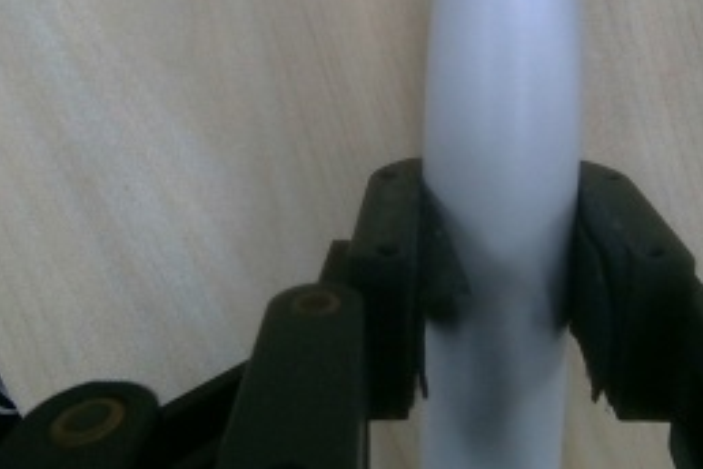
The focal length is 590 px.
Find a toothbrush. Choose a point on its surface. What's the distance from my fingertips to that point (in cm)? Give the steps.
Where the fingertips would meet: pixel (484, 211), depth ≈ 11.2 cm
Toothbrush: pixel (502, 154), depth ≈ 8.3 cm
Ahead = object depth - fingertip depth = 8.3 - 11.2 = -2.9 cm
Right of the fingertips ≈ 0.0 cm
Down from the fingertips ≈ -1.0 cm
Total distance = sqrt(ahead^2 + right^2 + down^2) = sqrt((-2.9)^2 + 0.0^2 + (-1.0)^2) = 3.1 cm
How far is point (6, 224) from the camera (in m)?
0.12
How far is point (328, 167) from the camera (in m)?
0.12
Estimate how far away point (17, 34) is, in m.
0.11
